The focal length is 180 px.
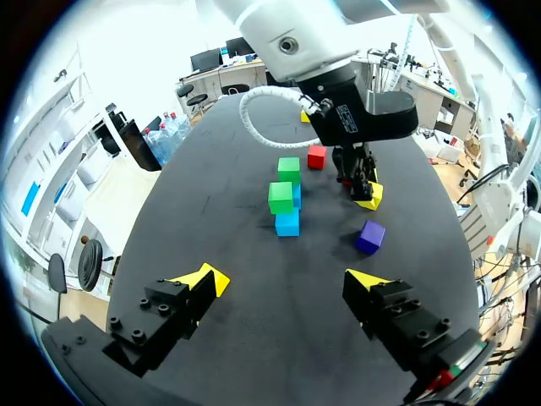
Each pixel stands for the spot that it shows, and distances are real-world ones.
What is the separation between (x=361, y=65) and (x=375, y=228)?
9.842 feet

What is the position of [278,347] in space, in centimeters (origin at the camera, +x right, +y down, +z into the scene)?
(0.0, 16.5, 16.2)

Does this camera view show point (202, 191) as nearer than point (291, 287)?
No

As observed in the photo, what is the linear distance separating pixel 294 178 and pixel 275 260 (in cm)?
11.9

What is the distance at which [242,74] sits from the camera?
240.3 centimetres

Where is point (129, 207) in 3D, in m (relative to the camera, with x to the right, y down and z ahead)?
(-0.896, 0.004, 0.794)

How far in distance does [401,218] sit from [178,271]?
1.197 ft

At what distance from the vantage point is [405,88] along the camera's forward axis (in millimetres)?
1254

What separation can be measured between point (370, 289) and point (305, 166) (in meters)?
0.289

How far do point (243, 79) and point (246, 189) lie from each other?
3.117 meters

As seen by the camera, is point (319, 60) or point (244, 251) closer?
point (319, 60)

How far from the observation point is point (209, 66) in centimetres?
201.3

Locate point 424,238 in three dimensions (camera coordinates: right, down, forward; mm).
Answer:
(236, 52, 212)

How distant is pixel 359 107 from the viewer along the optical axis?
0.420 ft

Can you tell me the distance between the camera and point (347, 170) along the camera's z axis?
0.174 m

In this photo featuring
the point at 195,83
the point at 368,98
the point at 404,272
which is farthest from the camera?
the point at 195,83

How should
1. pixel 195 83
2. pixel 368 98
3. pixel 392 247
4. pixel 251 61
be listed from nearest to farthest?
pixel 368 98
pixel 392 247
pixel 251 61
pixel 195 83

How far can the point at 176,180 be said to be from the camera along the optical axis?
359 millimetres

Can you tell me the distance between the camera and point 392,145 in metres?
0.357

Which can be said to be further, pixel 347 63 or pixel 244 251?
pixel 244 251

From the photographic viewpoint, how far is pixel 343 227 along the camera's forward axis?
24.7 centimetres

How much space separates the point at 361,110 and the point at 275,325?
0.804 ft

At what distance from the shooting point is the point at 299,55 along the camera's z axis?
10.5 cm
